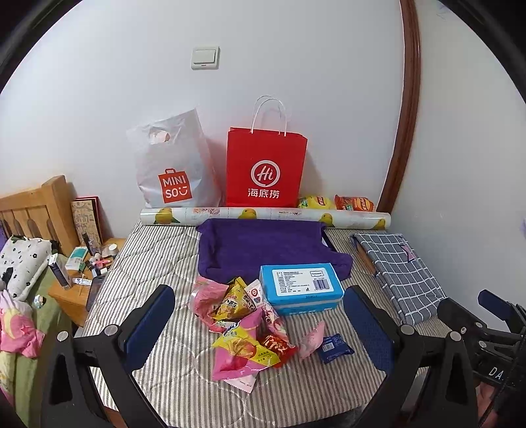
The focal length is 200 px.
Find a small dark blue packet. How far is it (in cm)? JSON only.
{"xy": [334, 344], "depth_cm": 30.2}
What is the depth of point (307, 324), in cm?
35.3
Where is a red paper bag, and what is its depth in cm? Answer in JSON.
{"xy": [266, 168], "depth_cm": 56.6}
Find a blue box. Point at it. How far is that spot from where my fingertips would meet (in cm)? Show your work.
Where the fingertips would meet: pixel (258, 281), depth ≈ 13.1 cm
Blue box: pixel (300, 286), depth ≈ 36.1 cm
Ahead = object depth - fingertip depth = 36.1 - 13.1 = 23.0 cm
Right of the fingertips ≈ 7.8 cm
Down from the fingertips ≈ 7.3 cm
Total distance = sqrt(ahead^2 + right^2 + down^2) = sqrt(23.0^2 + 7.8^2 + 7.3^2) = 25.4 cm
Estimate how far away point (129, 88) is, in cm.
45.9
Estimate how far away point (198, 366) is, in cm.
26.4
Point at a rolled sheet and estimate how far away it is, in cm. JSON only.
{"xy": [263, 216], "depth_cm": 58.8}
